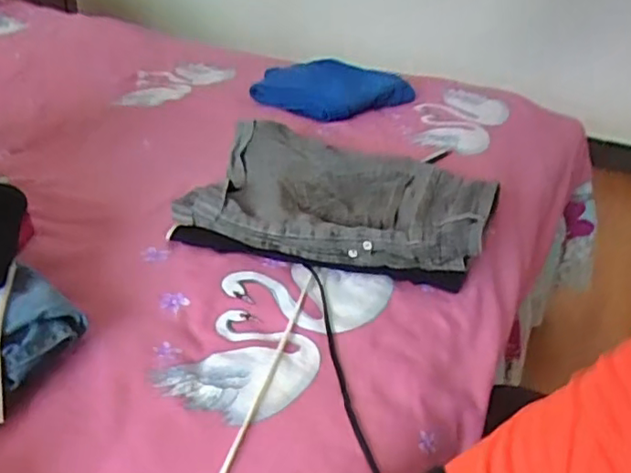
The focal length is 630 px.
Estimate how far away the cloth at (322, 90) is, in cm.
123.8
